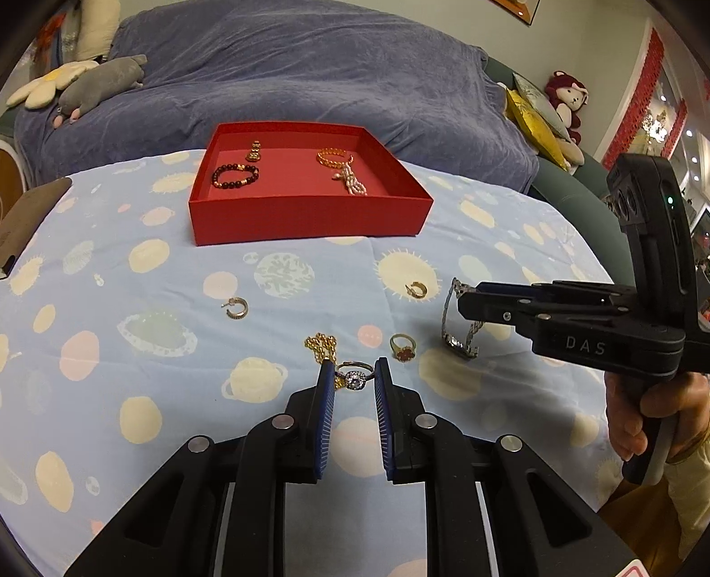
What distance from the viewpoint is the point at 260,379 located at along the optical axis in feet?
0.55

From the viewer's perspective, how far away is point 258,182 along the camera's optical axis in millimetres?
323

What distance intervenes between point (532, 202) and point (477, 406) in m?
0.58

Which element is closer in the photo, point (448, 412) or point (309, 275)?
point (448, 412)

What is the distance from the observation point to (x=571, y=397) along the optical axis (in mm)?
209

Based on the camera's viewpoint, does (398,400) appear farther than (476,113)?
No

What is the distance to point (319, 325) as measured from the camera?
20.8 centimetres

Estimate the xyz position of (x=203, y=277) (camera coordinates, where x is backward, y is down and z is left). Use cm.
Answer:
(-20.9, -1.0, 12.7)

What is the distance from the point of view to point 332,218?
25.8 cm

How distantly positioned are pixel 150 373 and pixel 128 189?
0.28 m

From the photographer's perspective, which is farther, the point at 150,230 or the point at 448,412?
the point at 150,230

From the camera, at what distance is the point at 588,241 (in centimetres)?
77.4

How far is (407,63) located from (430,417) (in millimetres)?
1476

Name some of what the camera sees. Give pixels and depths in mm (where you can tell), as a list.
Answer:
- red flower (403, 349): 210 mm
- gold chain (321, 345)
- blue-covered sofa (311, 74): 877 mm
- brown case (27, 218)
- red tray (311, 220): 253 mm
- clear stone (354, 379)

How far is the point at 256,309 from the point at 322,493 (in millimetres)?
139

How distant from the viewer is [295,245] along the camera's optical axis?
0.26 meters

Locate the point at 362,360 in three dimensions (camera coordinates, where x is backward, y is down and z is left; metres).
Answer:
(-0.197, 0.052, -0.005)

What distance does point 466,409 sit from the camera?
184mm
